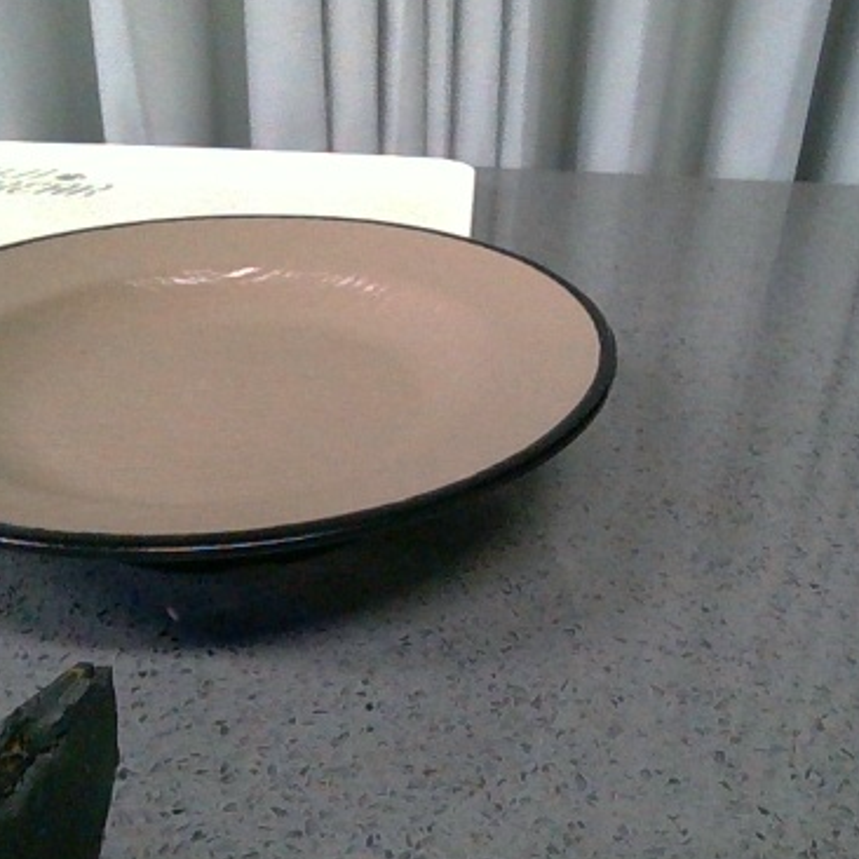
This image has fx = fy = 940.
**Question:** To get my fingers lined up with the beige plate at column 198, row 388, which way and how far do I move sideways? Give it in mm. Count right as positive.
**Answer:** -73

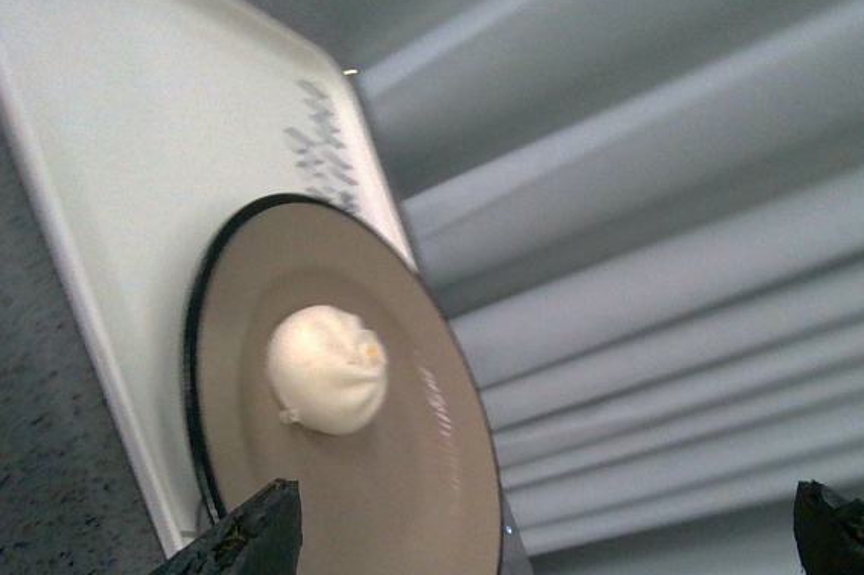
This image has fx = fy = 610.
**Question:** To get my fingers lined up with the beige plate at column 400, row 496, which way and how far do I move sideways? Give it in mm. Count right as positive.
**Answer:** -54

